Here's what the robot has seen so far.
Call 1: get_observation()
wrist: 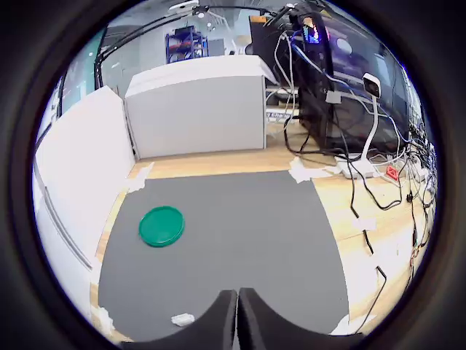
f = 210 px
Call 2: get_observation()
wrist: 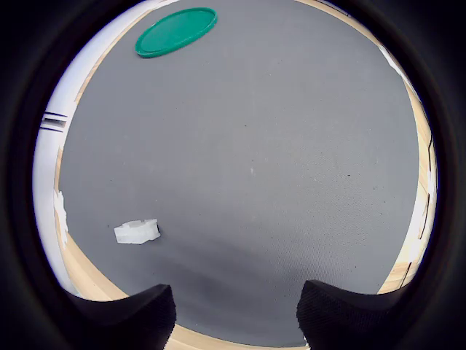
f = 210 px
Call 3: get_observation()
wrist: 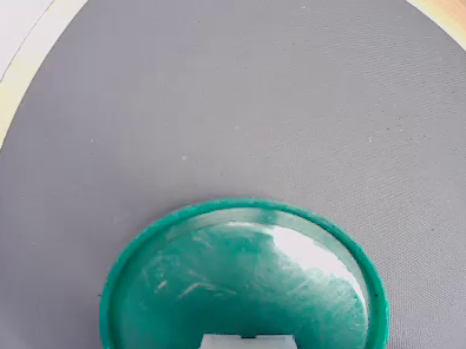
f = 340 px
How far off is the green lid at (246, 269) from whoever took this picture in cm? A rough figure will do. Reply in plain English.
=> The distance between the lens and the green lid at (246, 269) is 8cm.
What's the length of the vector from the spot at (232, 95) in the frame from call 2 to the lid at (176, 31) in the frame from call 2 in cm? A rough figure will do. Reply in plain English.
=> The vector from the spot at (232, 95) in the frame from call 2 to the lid at (176, 31) in the frame from call 2 has a length of 10cm.
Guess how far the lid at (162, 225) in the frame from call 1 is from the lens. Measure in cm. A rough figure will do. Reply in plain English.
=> The estimated depth of the lid at (162, 225) in the frame from call 1 from the camera is 32cm.
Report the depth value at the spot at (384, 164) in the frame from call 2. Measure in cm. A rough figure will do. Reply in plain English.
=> The camera's distance to the spot at (384, 164) in the frame from call 2 comes out to 10cm.
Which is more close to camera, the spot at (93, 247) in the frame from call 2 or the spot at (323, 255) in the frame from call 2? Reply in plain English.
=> When the spot at (93, 247) in the frame from call 2 and the spot at (323, 255) in the frame from call 2 are compared by distance to the camera, the closer is the spot at (323, 255) in the frame from call 2.
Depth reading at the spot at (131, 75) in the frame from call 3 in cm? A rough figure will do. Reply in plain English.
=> The camera's distance to the spot at (131, 75) in the frame from call 3 comes out to 9cm.
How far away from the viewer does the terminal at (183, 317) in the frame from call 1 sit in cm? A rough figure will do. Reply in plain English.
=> The range from the camera to the terminal at (183, 317) in the frame from call 1 is 17cm.
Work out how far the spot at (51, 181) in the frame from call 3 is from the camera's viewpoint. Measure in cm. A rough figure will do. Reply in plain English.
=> The range from the camera to the spot at (51, 181) in the frame from call 3 is 9cm.
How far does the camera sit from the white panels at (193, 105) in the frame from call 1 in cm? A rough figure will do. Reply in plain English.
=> The white panels at (193, 105) in the frame from call 1 appears at a camera distance of 42cm.
